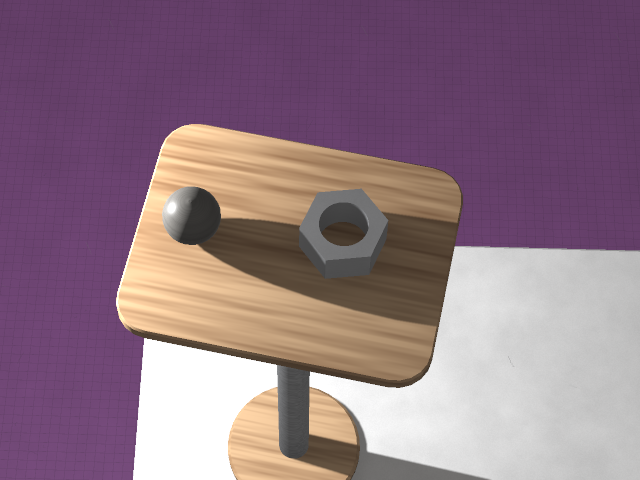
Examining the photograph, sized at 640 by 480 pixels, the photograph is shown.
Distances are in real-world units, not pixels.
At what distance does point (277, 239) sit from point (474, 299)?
0.332 metres

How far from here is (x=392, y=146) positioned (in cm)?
209.9

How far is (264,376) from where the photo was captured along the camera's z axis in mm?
1113

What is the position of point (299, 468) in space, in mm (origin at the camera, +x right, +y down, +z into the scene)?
(-13, 148, 1075)

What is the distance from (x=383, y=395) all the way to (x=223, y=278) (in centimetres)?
30.6

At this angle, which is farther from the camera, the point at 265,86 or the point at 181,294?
the point at 265,86

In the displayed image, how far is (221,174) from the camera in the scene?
0.856 metres

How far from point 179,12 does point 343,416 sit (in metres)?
1.194

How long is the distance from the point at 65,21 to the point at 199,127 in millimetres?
1362

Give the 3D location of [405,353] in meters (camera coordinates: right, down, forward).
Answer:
(0.042, 0.056, 0.810)

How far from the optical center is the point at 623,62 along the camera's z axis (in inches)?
85.18

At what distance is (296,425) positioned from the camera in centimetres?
102.7

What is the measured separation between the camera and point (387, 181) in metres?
0.855

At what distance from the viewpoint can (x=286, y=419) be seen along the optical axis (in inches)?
40.16

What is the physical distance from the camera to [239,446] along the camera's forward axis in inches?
42.56

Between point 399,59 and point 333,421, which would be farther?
point 399,59

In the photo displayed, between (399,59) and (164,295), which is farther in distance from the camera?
(399,59)
